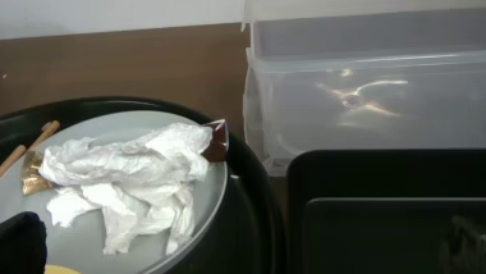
If arms enter from the left and right edges of the photo and the nearer arm always does the grasp, should the right arm take the pale grey plate at (120,272)? Answer in JSON.
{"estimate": "no"}
Is a right pan the correct fix for the pale grey plate at (120,272) being off-centre? Answer in JSON.
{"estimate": "no"}
